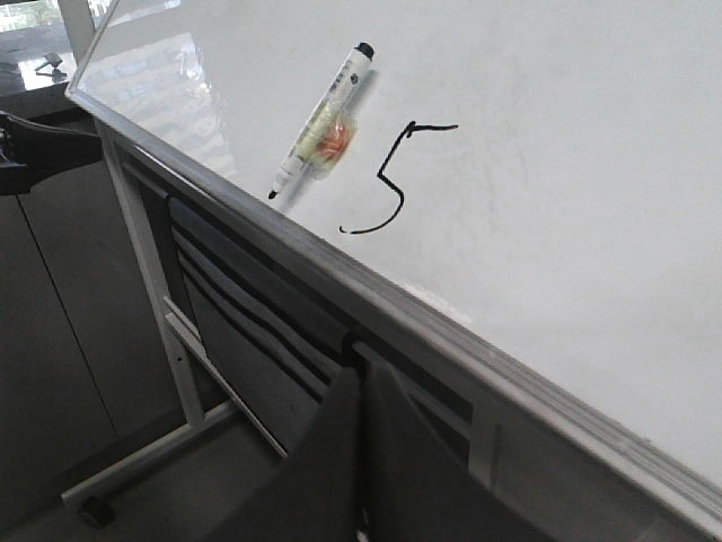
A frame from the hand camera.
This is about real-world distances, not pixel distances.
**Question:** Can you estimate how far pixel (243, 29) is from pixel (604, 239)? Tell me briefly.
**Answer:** Looks like 42.4 centimetres.

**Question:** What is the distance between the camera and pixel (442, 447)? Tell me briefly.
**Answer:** About 8.1 centimetres from the camera.

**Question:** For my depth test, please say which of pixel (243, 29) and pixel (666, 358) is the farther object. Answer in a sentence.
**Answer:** Pixel (243, 29) is further away.

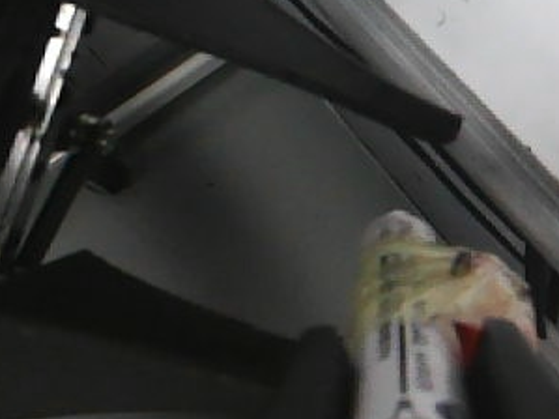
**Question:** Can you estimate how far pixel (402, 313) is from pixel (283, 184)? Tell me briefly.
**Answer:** Looks like 118.4 centimetres.

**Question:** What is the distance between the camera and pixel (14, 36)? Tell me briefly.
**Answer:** About 16.6 centimetres from the camera.

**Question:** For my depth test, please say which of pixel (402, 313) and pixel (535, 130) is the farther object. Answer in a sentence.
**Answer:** Pixel (535, 130) is further away.

